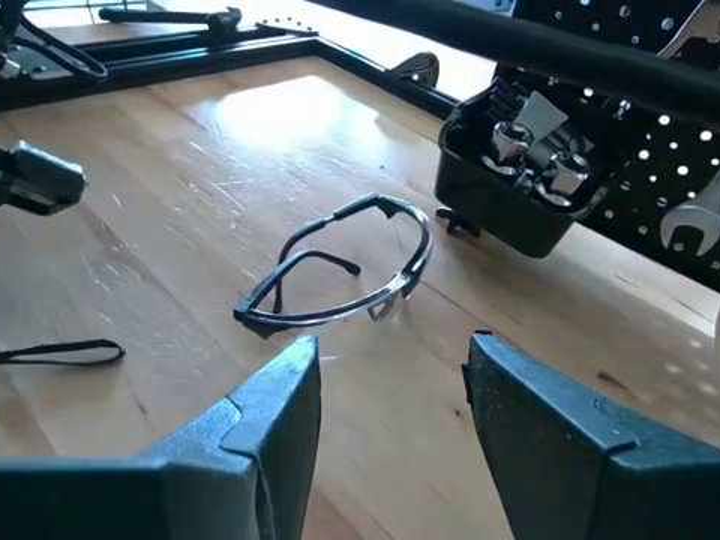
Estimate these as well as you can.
- Which sits closer to the camera, the spot at pixel (344, 264) or the black bin at (510, 194), in this frame?
- The black bin at (510, 194)
- Which sits closer to the camera, the spot at pixel (602, 246) or the spot at pixel (201, 98), in this frame?
- The spot at pixel (602, 246)
- Which sits closer to the camera, the spot at pixel (570, 321) or the spot at pixel (261, 104), in this frame?
- The spot at pixel (570, 321)
